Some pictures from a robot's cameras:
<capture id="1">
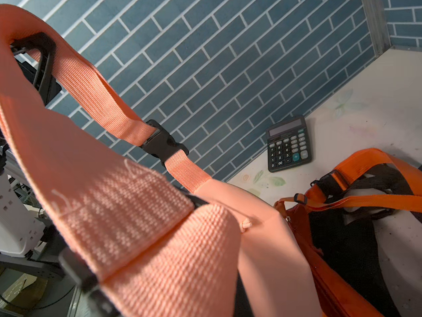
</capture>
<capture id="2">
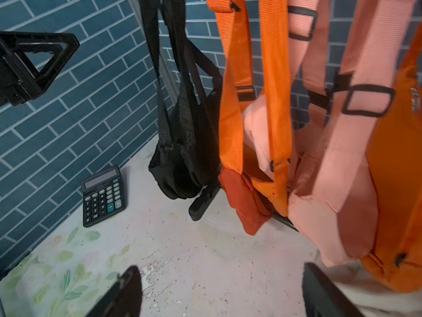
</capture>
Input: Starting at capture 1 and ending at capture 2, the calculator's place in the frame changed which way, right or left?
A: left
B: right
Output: A: left
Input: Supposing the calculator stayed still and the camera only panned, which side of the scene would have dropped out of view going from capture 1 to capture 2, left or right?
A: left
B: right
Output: A: left
